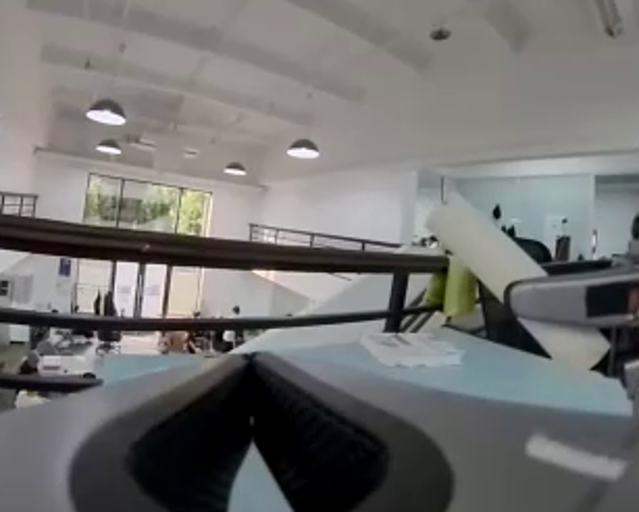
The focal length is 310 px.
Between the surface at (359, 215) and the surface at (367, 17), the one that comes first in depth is the surface at (367, 17).
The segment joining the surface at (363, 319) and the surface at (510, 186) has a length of 14.7 ft.
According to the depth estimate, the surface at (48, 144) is 13.1 ft from the camera.
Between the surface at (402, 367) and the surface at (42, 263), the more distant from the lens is the surface at (42, 263).
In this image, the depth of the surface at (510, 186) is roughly 14.7 ft.
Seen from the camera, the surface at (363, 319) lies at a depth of 3.7 ft.
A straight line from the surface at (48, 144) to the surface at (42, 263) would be 7.6 ft long.
